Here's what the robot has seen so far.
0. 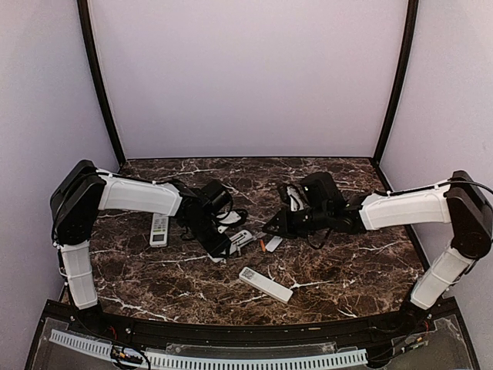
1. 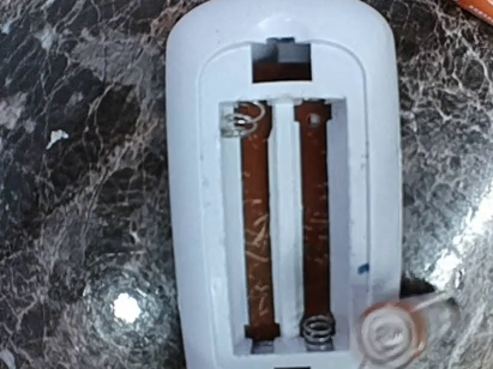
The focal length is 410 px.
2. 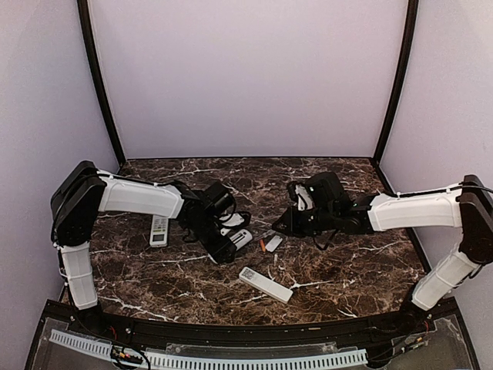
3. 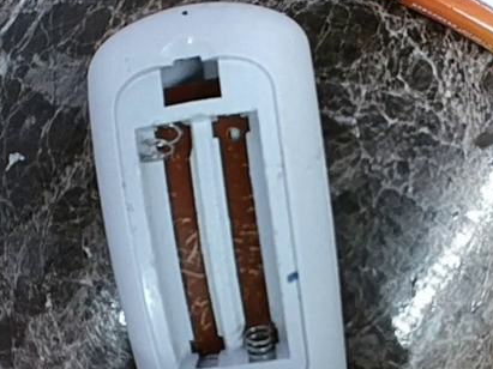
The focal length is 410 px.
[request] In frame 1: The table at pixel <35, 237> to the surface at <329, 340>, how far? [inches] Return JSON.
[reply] {"answer_in": 2.8}
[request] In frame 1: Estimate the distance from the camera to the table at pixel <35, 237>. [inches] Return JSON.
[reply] {"answer_in": 3.6}
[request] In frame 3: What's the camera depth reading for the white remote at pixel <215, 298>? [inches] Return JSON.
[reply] {"answer_in": 2.9}
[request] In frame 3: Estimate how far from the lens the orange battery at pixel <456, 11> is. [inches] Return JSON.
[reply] {"answer_in": 3.2}
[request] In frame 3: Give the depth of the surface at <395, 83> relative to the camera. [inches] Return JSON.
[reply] {"answer_in": 3.5}
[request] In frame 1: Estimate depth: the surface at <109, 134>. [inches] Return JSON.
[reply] {"answer_in": 3.5}
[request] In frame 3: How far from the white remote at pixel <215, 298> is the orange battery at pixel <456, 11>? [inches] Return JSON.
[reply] {"answer_in": 3.2}
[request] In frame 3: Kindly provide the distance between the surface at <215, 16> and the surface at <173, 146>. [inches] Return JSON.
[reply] {"answer_in": 1.0}
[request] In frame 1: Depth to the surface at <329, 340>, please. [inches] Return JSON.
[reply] {"answer_in": 2.8}
